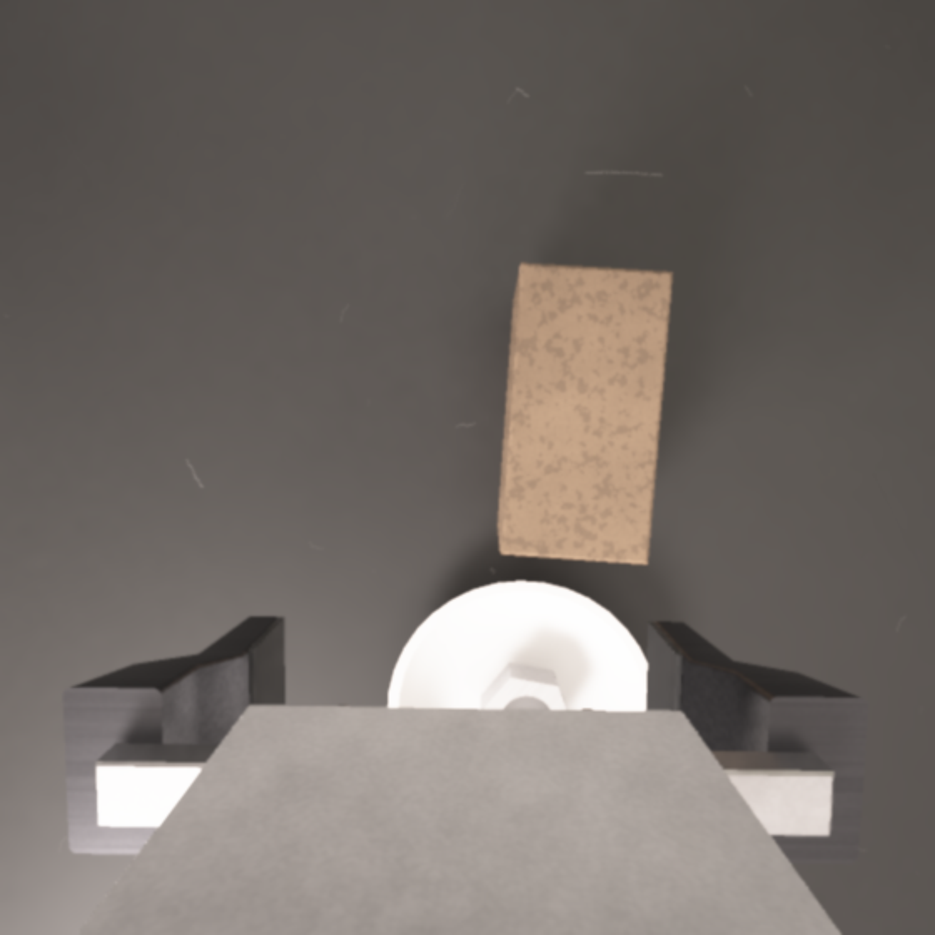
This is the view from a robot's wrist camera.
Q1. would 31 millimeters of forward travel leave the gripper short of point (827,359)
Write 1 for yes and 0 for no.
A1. 1

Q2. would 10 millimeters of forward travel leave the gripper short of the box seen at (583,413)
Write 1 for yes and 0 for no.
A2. 1

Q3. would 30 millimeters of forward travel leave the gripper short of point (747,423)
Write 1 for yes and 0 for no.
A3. 1

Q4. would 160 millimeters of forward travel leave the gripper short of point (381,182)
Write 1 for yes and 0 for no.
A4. 0

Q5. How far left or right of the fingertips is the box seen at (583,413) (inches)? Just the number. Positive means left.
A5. -1.2

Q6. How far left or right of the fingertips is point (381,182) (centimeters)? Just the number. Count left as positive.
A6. +2.8

